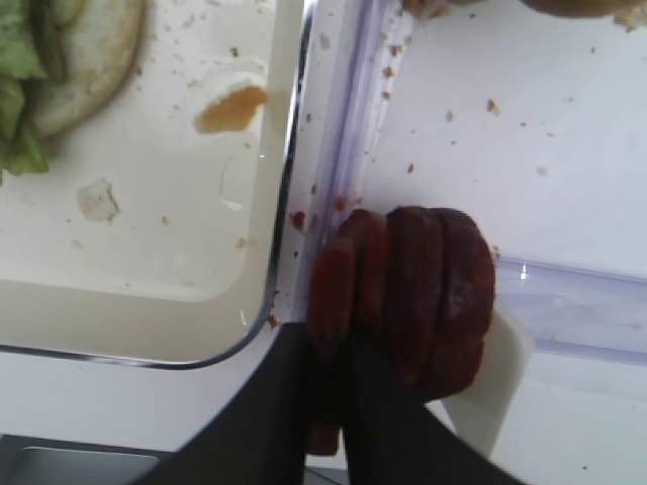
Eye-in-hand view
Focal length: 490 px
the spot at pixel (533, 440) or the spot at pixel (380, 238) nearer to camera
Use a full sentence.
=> Comparing the spot at pixel (533, 440) with the spot at pixel (380, 238), the nearer to the camera is the spot at pixel (380, 238).
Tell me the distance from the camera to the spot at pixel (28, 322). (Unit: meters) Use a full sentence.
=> From where the picture was taken, the spot at pixel (28, 322) is about 0.156 metres away.
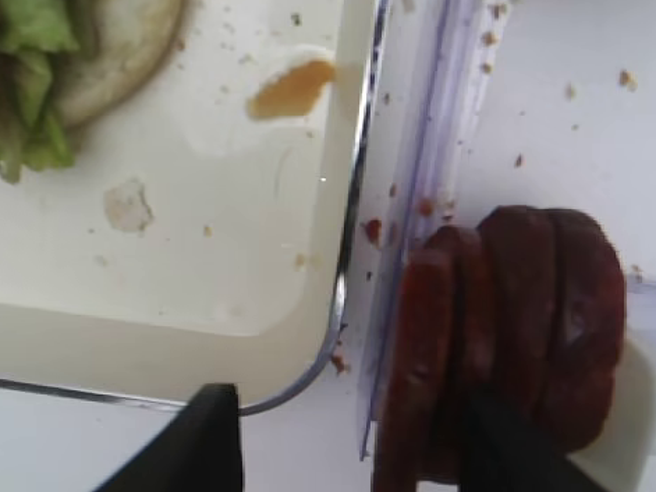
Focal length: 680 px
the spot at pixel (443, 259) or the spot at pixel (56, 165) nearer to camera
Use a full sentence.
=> Comparing the spot at pixel (443, 259) with the spot at pixel (56, 165), the nearer to the camera is the spot at pixel (443, 259).
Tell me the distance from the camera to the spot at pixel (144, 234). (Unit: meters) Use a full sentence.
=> From where the picture was taken, the spot at pixel (144, 234) is about 0.181 metres away.
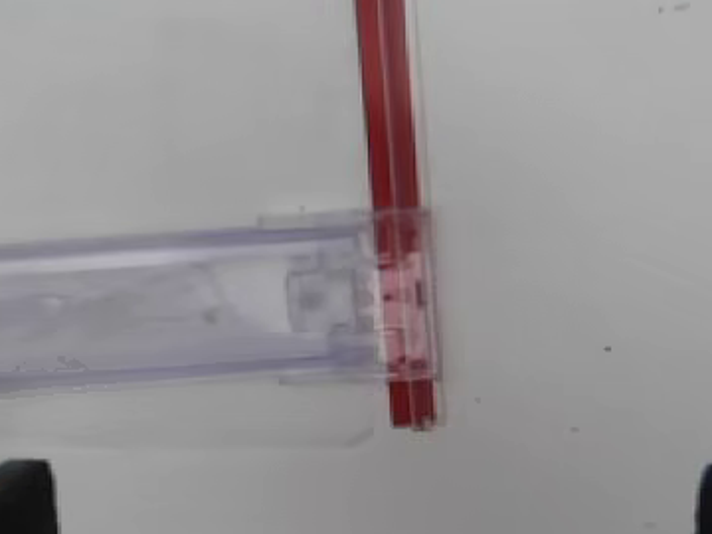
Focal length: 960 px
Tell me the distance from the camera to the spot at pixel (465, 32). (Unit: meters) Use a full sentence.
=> From where the picture was taken, the spot at pixel (465, 32) is about 0.194 metres away.
